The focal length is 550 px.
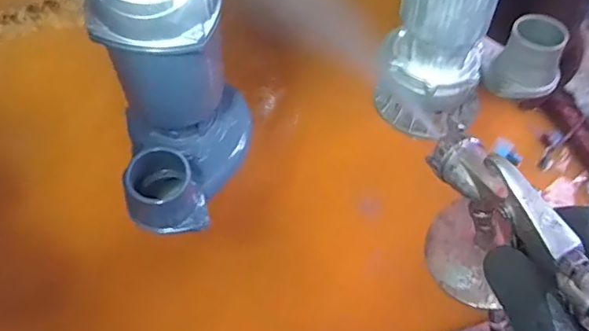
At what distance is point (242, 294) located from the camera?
129.7 cm

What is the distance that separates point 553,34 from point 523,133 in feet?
2.343

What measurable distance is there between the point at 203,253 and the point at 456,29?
0.867m

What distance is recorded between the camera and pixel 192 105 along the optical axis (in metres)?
0.695

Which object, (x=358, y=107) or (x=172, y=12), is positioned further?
(x=358, y=107)

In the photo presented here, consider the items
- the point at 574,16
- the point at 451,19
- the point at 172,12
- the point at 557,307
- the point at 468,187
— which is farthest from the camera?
the point at 574,16

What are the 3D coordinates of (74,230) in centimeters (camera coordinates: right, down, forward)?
(-52.4, 15.4, 137.2)

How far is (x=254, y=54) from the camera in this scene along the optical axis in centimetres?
181.5

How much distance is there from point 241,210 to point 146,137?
0.604m

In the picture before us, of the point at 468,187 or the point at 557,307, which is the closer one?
the point at 557,307

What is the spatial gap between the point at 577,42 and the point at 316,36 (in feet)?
2.878

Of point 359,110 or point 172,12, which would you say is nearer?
point 172,12

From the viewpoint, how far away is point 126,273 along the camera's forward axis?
52.60 inches

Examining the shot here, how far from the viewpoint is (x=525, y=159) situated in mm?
1311

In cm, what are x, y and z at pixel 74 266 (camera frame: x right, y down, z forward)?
(-51.3, 23.5, 134.4)

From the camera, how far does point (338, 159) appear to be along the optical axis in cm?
122.0

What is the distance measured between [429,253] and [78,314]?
1134mm

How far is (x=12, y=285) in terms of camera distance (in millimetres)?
1330

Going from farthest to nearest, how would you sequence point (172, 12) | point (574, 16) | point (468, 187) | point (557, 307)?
point (574, 16) → point (172, 12) → point (468, 187) → point (557, 307)

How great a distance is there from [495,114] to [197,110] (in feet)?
3.162

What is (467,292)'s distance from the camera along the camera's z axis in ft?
1.122

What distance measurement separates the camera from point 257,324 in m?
1.277

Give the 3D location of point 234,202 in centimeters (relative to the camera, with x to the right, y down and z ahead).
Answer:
(-14.0, 8.5, 132.6)
